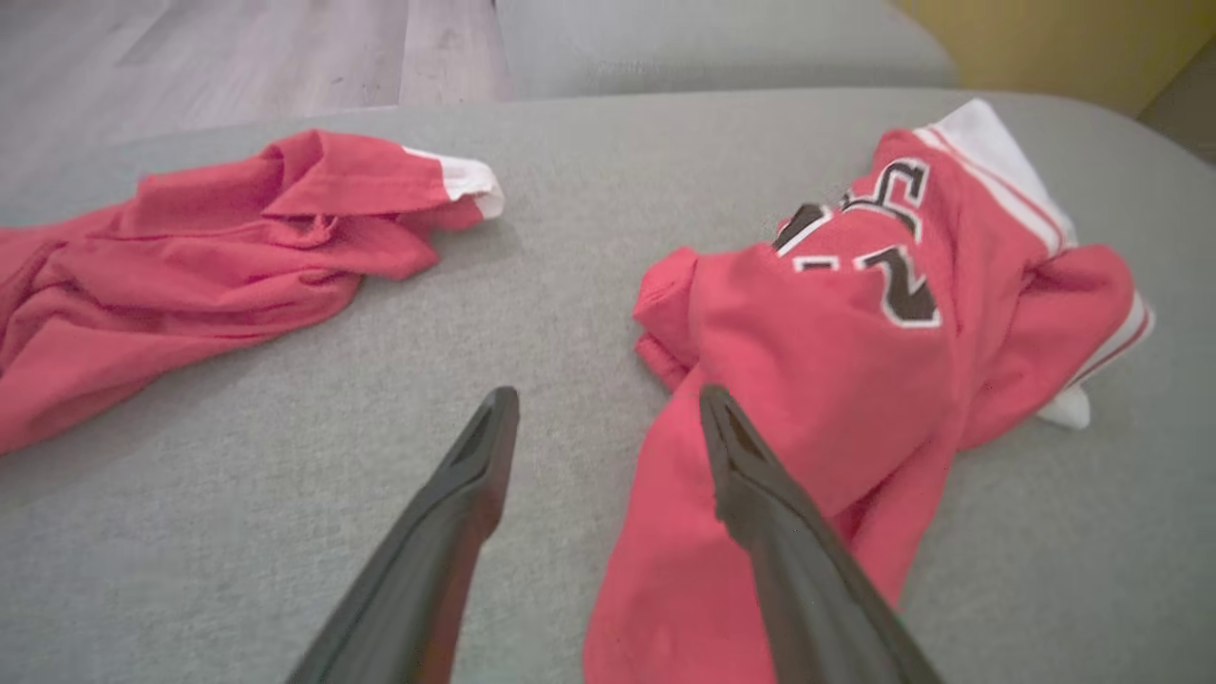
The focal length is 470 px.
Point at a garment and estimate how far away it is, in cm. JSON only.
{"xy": [836, 351], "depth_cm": 12.7}
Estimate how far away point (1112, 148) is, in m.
0.382
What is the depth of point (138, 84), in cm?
102.5
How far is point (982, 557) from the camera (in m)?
0.176
